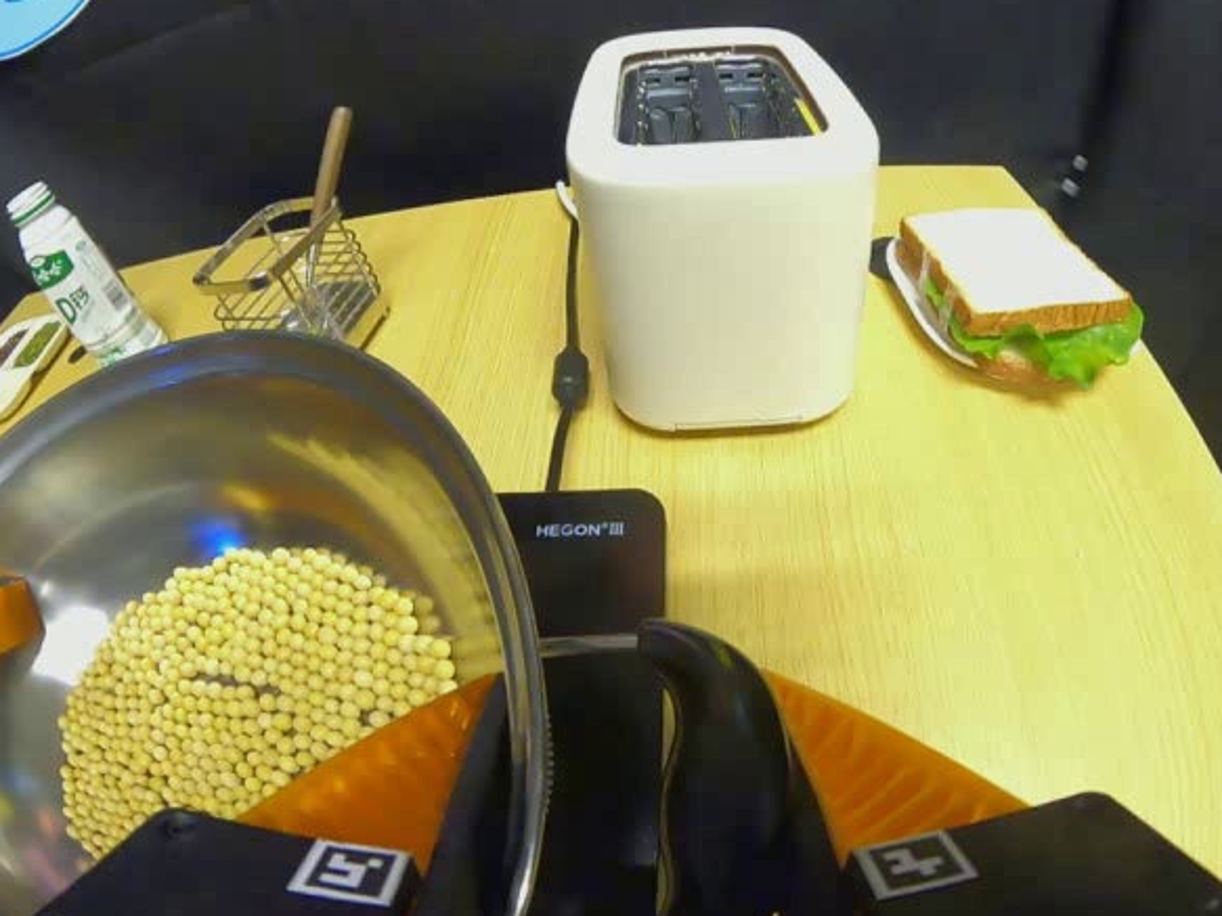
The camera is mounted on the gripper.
As the crow flies, the white toaster at (724, 225) to the plate at (927, 317) is 0.173 meters.
The span of the white toaster at (724, 225) from edge to edge is 0.110 meters.
In camera coordinates, the pot at (200, 497) has a depth of 0.208 meters.
